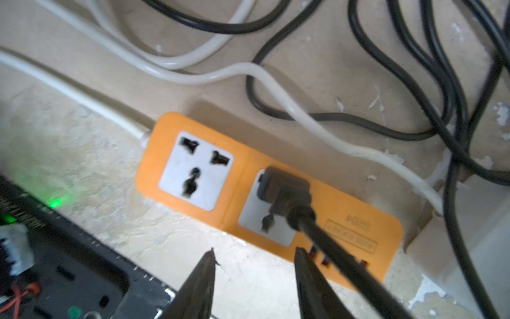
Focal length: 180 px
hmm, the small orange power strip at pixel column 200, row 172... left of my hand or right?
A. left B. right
A

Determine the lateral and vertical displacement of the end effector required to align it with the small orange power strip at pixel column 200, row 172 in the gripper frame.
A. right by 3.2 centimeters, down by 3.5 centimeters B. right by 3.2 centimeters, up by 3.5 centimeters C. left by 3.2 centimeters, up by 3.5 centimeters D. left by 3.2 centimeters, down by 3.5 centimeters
C

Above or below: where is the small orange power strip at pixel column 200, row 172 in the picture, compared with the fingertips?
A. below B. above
B

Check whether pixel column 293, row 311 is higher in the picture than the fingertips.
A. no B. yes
A

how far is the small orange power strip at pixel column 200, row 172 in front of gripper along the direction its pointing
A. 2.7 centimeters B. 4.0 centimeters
A

